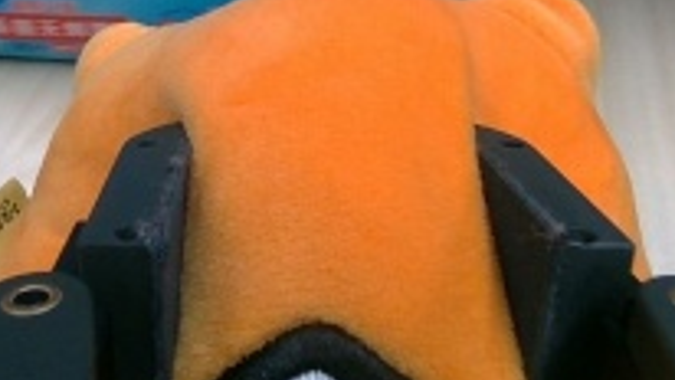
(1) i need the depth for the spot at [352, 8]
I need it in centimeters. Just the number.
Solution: 10.7
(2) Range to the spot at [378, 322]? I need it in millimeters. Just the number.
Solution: 83
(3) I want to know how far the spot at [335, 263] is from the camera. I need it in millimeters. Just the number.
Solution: 84
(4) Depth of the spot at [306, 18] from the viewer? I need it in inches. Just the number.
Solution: 4.0
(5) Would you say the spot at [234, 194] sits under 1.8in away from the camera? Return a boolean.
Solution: false
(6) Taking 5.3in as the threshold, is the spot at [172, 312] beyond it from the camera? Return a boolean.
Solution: false
